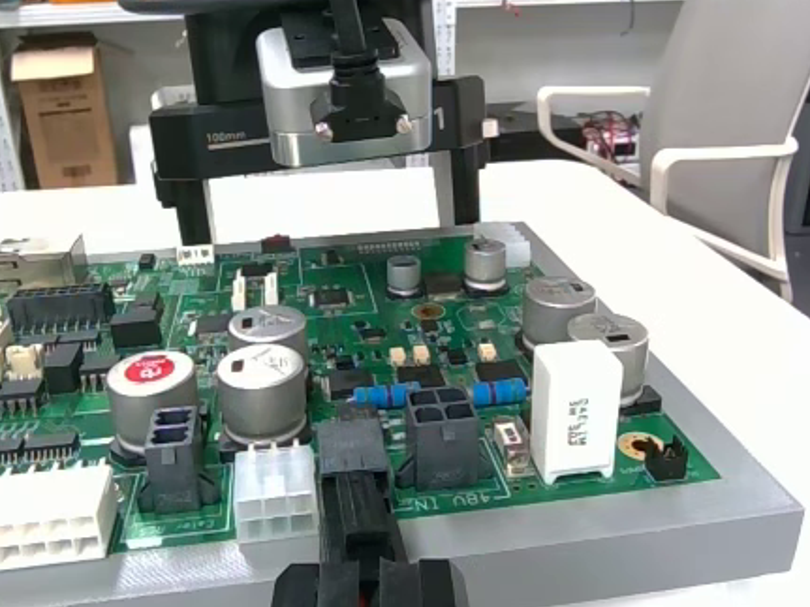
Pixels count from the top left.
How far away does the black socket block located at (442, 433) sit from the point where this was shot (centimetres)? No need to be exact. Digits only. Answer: 15
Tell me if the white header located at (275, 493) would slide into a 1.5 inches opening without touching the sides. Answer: Yes.
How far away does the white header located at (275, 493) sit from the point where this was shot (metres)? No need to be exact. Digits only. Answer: 0.14
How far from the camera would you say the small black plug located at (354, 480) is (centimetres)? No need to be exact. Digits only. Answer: 13
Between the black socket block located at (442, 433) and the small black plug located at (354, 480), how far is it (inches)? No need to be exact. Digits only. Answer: 1
